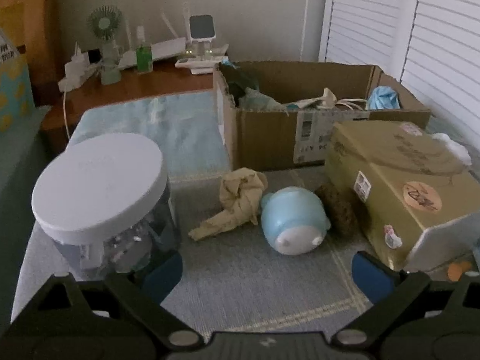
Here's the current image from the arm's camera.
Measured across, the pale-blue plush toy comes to 4 cm.
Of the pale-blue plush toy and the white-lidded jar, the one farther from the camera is the pale-blue plush toy.
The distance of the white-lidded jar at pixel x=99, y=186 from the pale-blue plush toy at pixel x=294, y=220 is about 12 cm.
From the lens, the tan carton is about 18 cm away.
